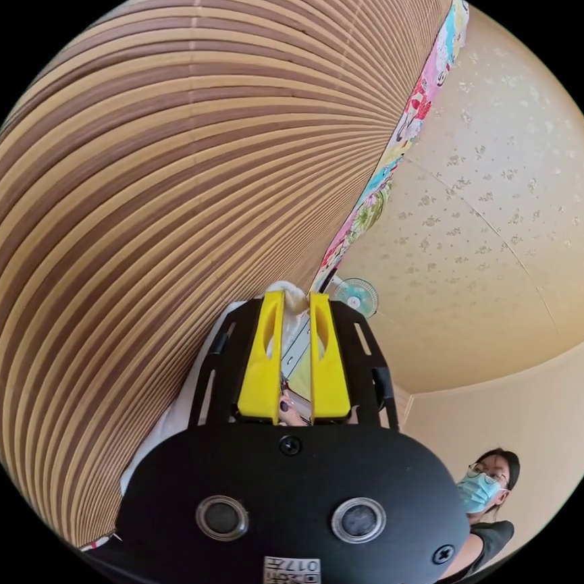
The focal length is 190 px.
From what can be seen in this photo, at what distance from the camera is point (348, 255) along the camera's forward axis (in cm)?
137.0

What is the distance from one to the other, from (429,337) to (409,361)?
0.603 metres

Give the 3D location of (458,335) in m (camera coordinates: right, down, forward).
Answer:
(1.395, 0.358, 1.192)

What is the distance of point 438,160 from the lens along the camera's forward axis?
1.958 ft

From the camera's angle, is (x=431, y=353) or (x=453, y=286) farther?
(x=431, y=353)

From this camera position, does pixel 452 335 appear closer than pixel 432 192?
No

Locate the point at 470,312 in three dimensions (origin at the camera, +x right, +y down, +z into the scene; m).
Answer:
(1.289, 0.142, 1.001)

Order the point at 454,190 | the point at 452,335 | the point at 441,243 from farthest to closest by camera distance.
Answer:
the point at 452,335, the point at 441,243, the point at 454,190

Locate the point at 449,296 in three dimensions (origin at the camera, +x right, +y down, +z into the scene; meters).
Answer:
(1.096, 0.020, 1.047)

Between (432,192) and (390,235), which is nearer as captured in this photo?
(432,192)

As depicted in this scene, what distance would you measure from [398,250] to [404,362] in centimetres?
151.9

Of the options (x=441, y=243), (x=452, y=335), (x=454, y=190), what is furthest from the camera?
(x=452, y=335)

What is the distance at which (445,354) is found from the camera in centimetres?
141.5

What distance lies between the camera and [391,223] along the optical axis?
99.5 centimetres

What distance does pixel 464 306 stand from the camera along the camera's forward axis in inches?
39.77

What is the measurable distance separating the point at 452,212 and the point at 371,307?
791 mm

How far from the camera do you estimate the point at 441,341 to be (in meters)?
1.363

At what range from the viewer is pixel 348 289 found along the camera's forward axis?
1.288 metres

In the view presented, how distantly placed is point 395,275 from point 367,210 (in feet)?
2.308

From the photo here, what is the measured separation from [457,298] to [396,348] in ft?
3.206

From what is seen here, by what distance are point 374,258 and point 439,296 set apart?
56.1 cm

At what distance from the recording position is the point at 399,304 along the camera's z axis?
1.394 metres

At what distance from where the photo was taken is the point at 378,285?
1393 mm
